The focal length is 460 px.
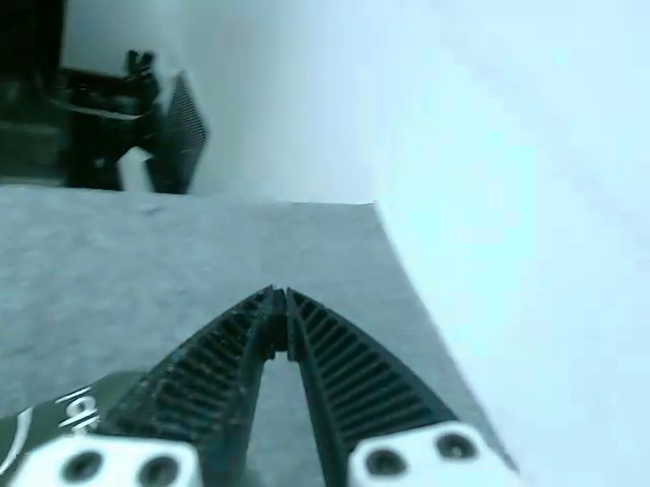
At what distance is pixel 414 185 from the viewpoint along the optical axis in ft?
1.803

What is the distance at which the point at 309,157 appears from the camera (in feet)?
2.416

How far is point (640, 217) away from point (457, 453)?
0.351m

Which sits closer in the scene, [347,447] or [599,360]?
[347,447]

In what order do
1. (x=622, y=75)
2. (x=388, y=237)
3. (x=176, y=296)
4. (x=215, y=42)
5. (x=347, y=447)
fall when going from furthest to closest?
(x=215, y=42) > (x=388, y=237) > (x=176, y=296) > (x=622, y=75) > (x=347, y=447)

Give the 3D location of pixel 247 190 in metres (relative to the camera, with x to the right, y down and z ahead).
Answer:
(-0.143, -0.095, 0.922)

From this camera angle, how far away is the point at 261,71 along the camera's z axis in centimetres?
83.4

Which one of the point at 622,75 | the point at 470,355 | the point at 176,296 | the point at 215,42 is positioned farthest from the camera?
the point at 215,42

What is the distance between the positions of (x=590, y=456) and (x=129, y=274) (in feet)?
1.415

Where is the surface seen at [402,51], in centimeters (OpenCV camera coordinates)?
(9.9, -22.0, 54.7)

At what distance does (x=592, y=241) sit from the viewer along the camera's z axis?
38.2cm

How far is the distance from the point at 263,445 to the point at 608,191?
33.8cm

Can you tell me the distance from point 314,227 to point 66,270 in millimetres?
262

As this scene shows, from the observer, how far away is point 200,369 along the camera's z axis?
0.316ft

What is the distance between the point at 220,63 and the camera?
0.970m

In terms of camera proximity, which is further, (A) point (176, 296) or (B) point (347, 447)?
(A) point (176, 296)

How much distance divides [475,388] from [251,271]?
0.263 meters

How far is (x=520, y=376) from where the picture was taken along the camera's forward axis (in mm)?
448

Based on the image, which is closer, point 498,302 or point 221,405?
point 221,405

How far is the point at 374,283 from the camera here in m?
0.524

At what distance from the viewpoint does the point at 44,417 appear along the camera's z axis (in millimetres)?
298

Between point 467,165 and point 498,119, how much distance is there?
0.182ft

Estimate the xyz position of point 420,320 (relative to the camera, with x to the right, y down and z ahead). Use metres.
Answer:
(0.114, 0.092, 0.513)
